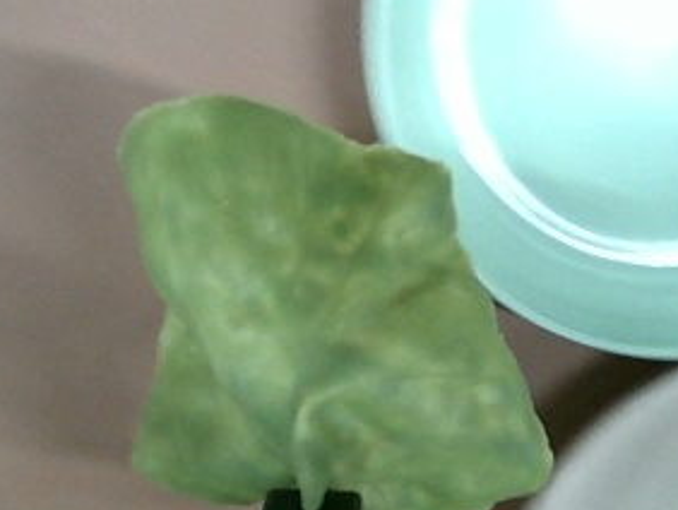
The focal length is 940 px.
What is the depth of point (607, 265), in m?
0.285
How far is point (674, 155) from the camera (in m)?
0.284
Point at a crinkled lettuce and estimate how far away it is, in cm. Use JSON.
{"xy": [332, 354], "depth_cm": 15.4}
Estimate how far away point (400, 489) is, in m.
0.159
